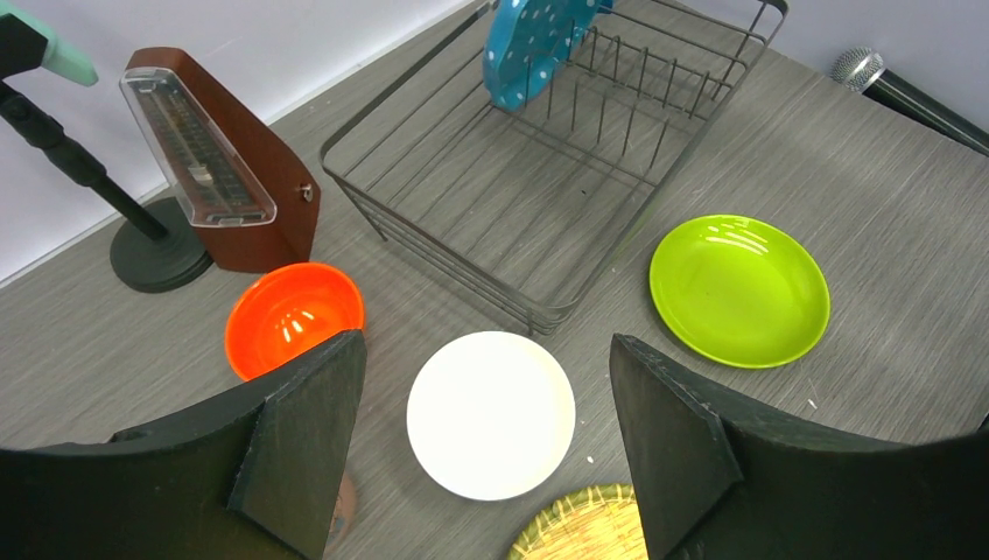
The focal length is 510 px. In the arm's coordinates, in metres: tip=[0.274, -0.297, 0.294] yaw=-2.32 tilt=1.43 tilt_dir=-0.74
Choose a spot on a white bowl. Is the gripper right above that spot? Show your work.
White bowl: at (492, 411)
Going straight down, the gripper lands at: (506, 481)
Gap right in the picture ≈ -0.010 m
Gap up in the picture ≈ 0.048 m
Picture right, in the arm's axes = (cos(yaw), sin(yaw)) = (cos(-2.32), sin(-2.32)) = (-0.681, -0.732)
Picture up, in the arm's axes = (-sin(yaw), cos(yaw)) = (0.732, -0.681)
Move = gap right × picture right + gap up × picture up = -0.010 × (-0.681, -0.732) + 0.048 × (0.732, -0.681) = (0.042, -0.025) m
New position = tip + move = (0.274, -0.297) + (0.042, -0.025) = (0.316, -0.322) m
Length of the move = √(0.042² + (-0.025)²) = 0.049 m
Lined up (within 0.02 m)? 0.049 ≥ 0.02, so no
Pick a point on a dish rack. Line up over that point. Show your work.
Dish rack: at (510, 193)
Going straight down, the gripper lands at: (506, 481)
Gap right in the picture ≈ 0.004 m
Gap up in the picture ≈ 0.291 m
Picture right, in the arm's axes = (cos(yaw), sin(yaw)) = (cos(-2.32), sin(-2.32)) = (-0.681, -0.732)
Picture up, in the arm's axes = (-sin(yaw), cos(yaw)) = (0.732, -0.681)
Move = gap right × picture right + gap up × picture up = 0.004 × (-0.681, -0.732) + 0.291 × (0.732, -0.681) = (0.210, -0.201) m
New position = tip + move = (0.274, -0.297) + (0.210, -0.201) = (0.484, -0.498) m
Length of the move = √(0.210² + (-0.201)²) = 0.291 m
Lined up before moving (within 0.02 m)? 0.291 ≥ 0.02, so no
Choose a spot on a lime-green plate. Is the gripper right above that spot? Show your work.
Lime-green plate: at (736, 279)
Going straight down, the gripper lands at: (506, 481)
Gap right in the picture ≈ 0.209 m
Gap up in the picture ≈ 0.181 m
Picture right, in the arm's axes = (cos(yaw), sin(yaw)) = (cos(-2.32), sin(-2.32)) = (-0.681, -0.732)
Picture up, in the arm's axes = (-sin(yaw), cos(yaw)) = (0.732, -0.681)
Move = gap right × picture right + gap up × picture up = 0.209 × (-0.681, -0.732) + 0.181 × (0.732, -0.681) = (-0.010, -0.276) m
New position = tip + move = (0.274, -0.297) + (-0.010, -0.276) = (0.264, -0.573) m
Length of the move = √((-0.010)² + (-0.276)²) = 0.276 m
Lined up (within 0.02 m)? 0.276 ≥ 0.02, so no
